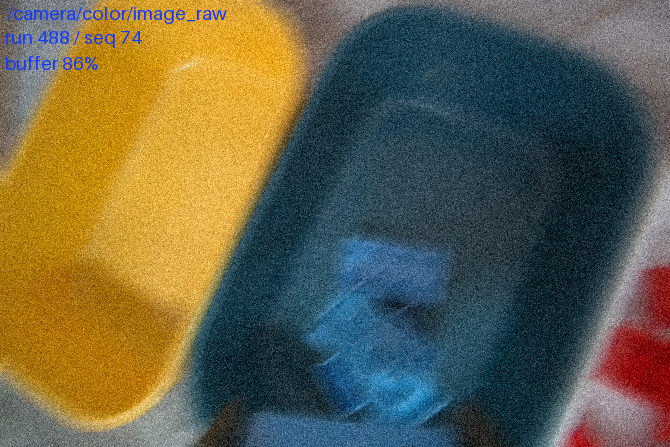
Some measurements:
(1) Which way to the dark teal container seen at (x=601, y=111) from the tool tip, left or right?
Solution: right
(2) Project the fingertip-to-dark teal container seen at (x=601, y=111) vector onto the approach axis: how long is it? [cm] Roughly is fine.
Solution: roughly 10 cm
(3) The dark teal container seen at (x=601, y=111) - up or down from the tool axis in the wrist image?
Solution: up
